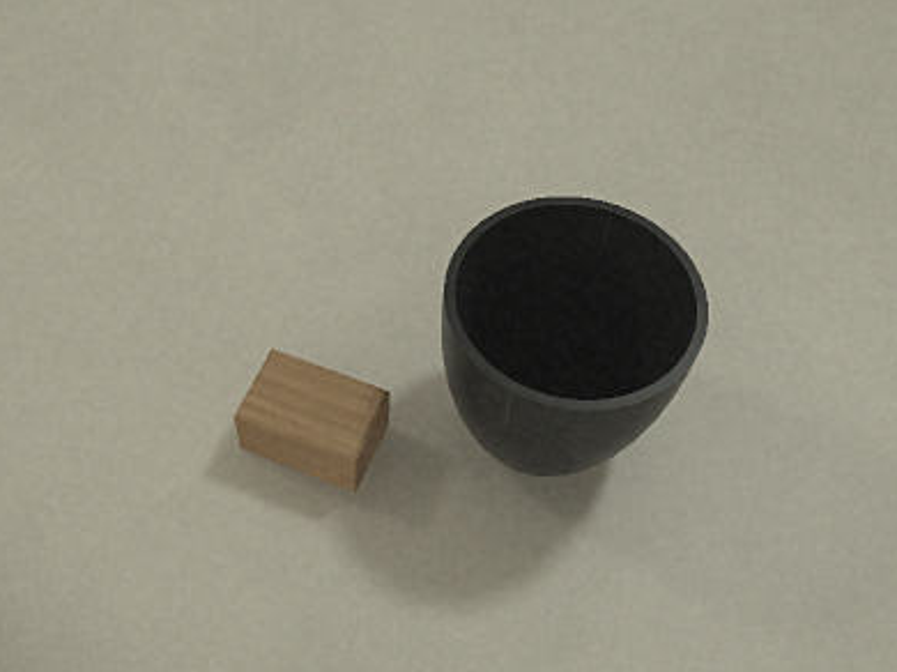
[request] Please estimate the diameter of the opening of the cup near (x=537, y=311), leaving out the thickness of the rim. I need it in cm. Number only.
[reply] 6
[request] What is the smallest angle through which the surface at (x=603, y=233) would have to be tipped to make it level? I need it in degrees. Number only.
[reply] 88
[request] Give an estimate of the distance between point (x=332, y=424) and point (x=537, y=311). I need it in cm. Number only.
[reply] 7
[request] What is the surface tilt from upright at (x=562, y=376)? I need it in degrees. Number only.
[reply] 89
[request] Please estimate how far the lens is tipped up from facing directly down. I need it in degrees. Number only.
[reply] 35
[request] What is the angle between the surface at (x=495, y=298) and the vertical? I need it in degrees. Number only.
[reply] 11
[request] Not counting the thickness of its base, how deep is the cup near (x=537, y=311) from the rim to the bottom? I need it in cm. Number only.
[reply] 6
